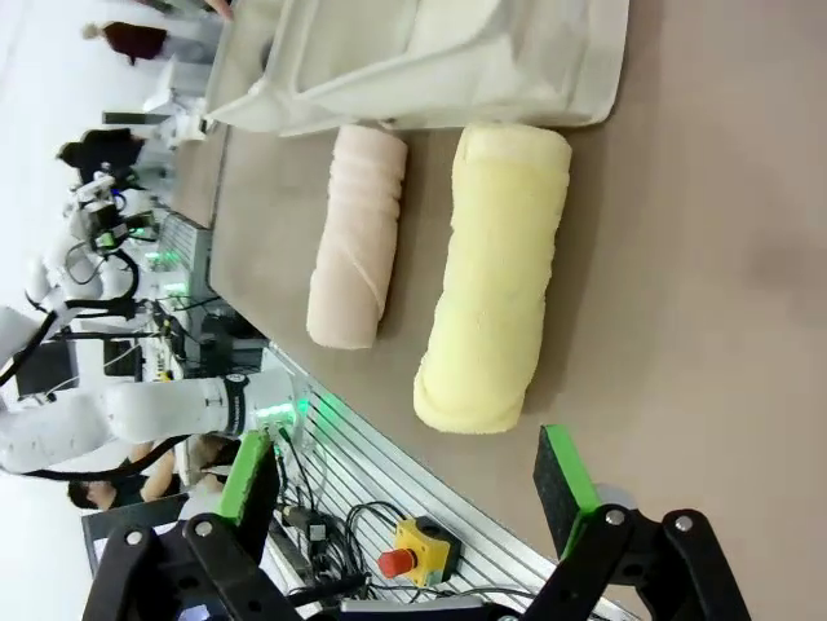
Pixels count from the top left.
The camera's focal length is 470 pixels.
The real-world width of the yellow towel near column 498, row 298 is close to seven centimetres.
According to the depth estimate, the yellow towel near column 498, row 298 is thirty centimetres from the camera.
